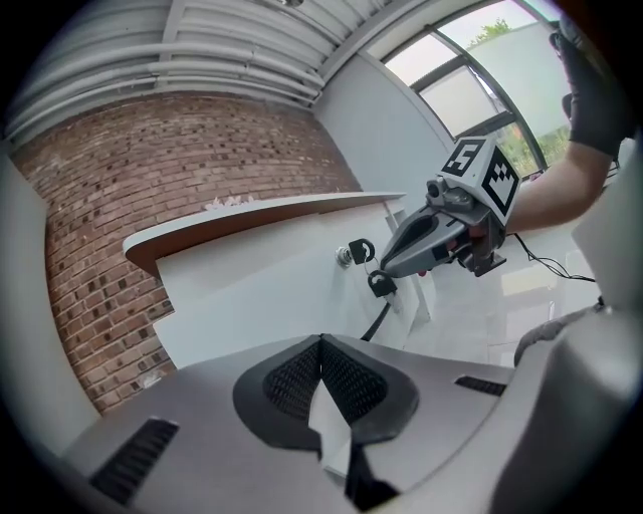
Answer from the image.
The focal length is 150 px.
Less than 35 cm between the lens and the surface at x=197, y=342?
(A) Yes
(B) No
A
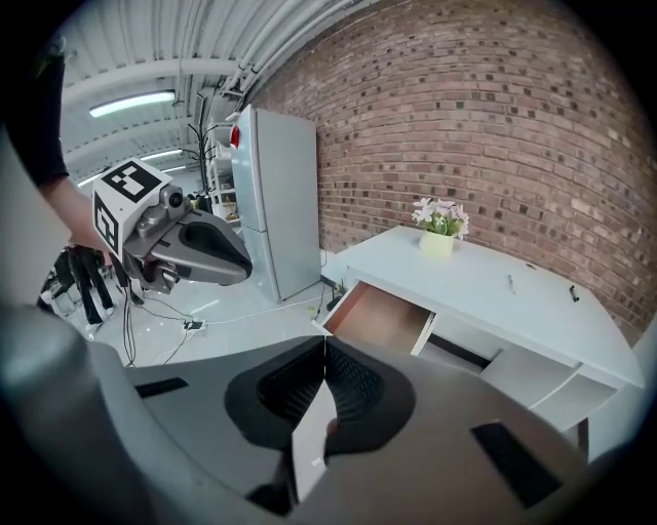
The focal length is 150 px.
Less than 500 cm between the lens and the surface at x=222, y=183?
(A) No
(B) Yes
B
